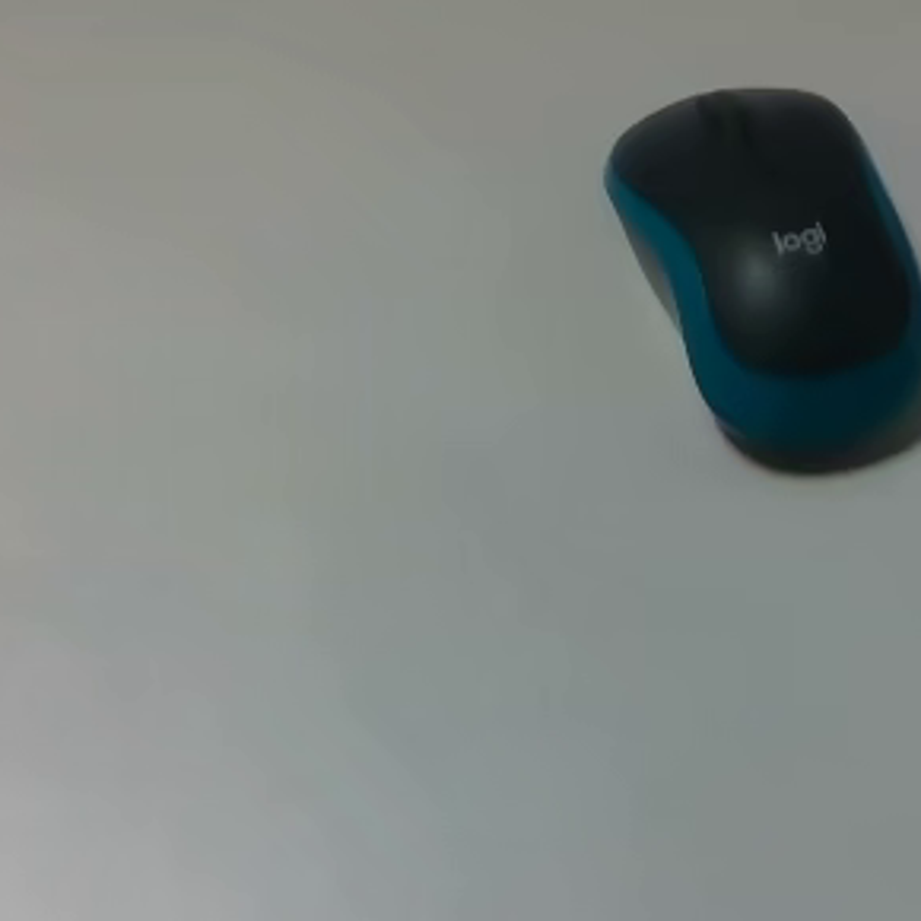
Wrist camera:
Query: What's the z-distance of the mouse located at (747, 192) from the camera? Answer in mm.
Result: 419 mm.
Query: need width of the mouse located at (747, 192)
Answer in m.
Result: 0.052 m.
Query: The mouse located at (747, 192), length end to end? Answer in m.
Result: 0.092 m.
